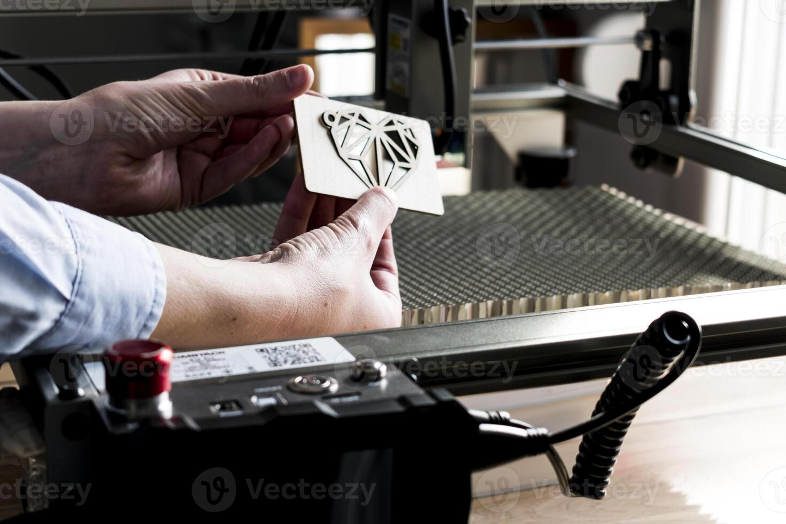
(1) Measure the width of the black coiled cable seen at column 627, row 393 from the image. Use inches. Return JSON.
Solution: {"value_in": 0.9}
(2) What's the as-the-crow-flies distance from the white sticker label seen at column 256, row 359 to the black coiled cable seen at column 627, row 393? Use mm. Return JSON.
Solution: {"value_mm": 239}
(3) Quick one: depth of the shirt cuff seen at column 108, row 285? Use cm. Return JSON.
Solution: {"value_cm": 82.3}
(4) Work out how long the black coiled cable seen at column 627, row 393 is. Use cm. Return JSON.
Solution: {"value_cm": 13.6}
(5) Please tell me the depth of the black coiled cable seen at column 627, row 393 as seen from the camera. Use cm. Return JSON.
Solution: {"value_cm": 85.4}
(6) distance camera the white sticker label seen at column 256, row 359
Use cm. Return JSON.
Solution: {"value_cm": 83.7}
